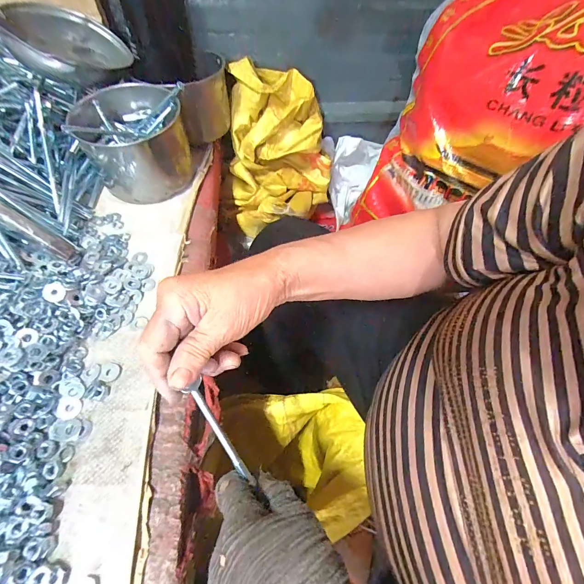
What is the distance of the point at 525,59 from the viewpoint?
1.163 feet

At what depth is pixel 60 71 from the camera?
389 millimetres

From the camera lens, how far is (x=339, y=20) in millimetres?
510

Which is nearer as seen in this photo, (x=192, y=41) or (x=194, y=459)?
(x=194, y=459)

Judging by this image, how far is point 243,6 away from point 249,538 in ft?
2.05

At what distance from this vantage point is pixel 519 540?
17.2 cm

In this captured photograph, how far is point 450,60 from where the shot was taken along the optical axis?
422 millimetres

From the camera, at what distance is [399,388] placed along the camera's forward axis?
36.0 centimetres

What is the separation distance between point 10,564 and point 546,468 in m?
0.35

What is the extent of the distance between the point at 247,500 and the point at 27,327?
263 millimetres

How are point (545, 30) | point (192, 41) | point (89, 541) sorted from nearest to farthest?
point (89, 541)
point (545, 30)
point (192, 41)

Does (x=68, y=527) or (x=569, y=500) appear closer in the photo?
(x=569, y=500)

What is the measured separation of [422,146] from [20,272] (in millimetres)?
510

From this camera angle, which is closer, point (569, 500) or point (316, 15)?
point (569, 500)

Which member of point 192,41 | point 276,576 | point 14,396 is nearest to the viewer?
point 276,576

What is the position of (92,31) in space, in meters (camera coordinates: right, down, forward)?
(-0.272, -0.356, 0.447)

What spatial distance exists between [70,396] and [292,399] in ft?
0.87

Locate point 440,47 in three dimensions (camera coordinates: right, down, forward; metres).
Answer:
(0.193, -0.319, 0.428)

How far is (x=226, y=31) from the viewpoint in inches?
19.29

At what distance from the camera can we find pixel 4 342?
30.4cm

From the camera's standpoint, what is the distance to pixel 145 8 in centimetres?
41.0

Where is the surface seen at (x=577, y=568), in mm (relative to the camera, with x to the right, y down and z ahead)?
(133, 129, 153)

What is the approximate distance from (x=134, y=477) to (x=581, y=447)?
0.31 m
